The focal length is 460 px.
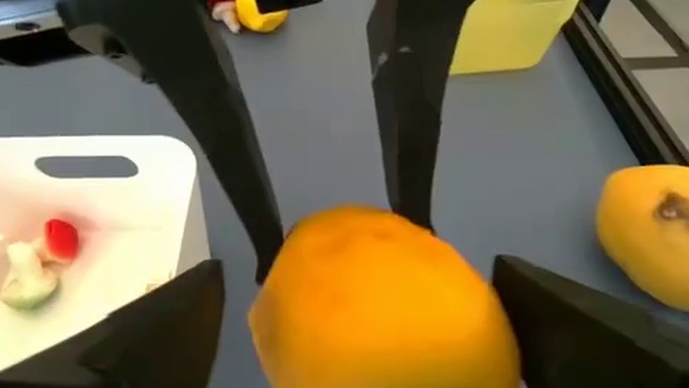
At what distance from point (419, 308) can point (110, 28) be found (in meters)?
0.086

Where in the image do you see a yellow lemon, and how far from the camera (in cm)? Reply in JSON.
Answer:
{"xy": [672, 234], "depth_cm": 24.4}

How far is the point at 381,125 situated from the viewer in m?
0.128

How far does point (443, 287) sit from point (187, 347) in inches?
1.92

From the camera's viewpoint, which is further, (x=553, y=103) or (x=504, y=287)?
(x=553, y=103)

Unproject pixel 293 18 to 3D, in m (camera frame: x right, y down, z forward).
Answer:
(-0.052, -0.173, 0.450)

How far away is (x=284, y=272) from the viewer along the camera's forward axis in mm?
104

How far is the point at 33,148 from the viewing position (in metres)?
0.233

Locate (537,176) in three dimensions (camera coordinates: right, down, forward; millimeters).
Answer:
(137, -12, 336)

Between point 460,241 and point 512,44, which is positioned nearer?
point 460,241

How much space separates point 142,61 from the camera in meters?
0.100

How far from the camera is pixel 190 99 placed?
10.6 cm

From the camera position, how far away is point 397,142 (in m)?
0.114

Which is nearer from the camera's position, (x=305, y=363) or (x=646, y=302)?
(x=305, y=363)

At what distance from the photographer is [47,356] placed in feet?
0.192

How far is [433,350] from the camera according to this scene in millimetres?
81

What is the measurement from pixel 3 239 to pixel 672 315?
1.299ft

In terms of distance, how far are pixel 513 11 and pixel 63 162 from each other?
33.8 centimetres
